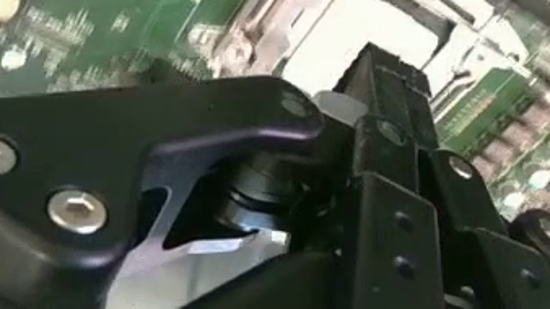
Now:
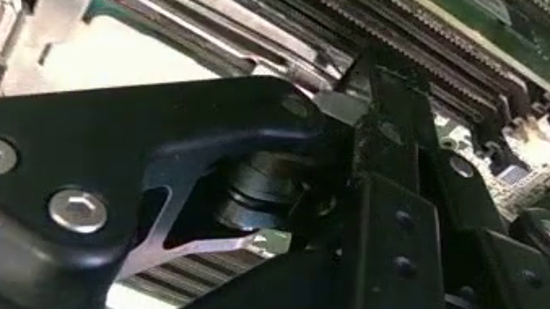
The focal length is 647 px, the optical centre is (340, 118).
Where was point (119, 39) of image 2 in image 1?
[359, 4]
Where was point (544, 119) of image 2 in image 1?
out of view
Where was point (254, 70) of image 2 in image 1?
[452, 29]
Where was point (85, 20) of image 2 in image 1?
out of view
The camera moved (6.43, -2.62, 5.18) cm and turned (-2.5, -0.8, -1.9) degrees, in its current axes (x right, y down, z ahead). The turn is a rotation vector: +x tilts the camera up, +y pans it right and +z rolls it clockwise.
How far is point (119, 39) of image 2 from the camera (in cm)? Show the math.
Same point in image 1: (359, 4)
Lens distortion: small
Without the rotation = (359, 4) rotated by (2.5, 0.8, 1.9) degrees = (373, -25)
Shift in x = 373 - 119 = 254 px
Pixels from centre = 373 - 340 = 33 px
Depth = (focal length * move right - pixels from centre * move ahead) / shift = (647 * 6.43 - 33 * 5.18) / 254 = (4160.21 - 170.94) / 254 = 3989.27 / 254 = 15.7 cm
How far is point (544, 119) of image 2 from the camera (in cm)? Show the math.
Same point in image 1: out of view, so can't triangulate
Depth ~ 16.1 cm
